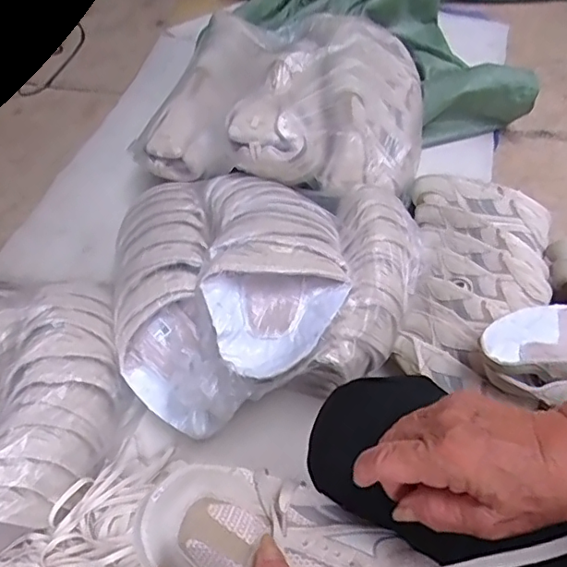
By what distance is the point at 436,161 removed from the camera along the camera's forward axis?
3.547ft

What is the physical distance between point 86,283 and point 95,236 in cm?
22.2

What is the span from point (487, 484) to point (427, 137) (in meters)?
0.96

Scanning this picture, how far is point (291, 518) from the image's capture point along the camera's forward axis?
0.38m

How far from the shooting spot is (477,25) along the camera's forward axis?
4.270 ft

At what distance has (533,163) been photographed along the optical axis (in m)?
1.09

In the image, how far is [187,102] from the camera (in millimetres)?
924

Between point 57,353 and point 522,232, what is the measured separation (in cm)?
67.2

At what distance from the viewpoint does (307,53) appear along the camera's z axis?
91.0cm

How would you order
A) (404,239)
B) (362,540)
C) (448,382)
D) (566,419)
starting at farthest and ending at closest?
1. (404,239)
2. (448,382)
3. (362,540)
4. (566,419)

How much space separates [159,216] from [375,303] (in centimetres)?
35.1

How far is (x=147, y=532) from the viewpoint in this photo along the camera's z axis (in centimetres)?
35.9

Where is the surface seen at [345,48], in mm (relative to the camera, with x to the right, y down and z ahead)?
(104, -393, 919)

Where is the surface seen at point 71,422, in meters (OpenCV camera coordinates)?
(-0.267, 0.175, 0.695)

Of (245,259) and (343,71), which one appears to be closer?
(245,259)

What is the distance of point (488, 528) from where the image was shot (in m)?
0.28

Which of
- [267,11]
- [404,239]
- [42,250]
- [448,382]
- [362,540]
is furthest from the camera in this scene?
[267,11]

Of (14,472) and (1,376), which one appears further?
(1,376)

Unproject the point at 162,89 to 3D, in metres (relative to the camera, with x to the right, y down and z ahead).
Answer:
(-0.258, -0.416, 1.179)

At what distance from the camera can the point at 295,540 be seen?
360mm

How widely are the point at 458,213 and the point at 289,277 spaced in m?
0.30

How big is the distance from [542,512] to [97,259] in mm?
905

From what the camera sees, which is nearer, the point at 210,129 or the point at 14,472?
the point at 14,472
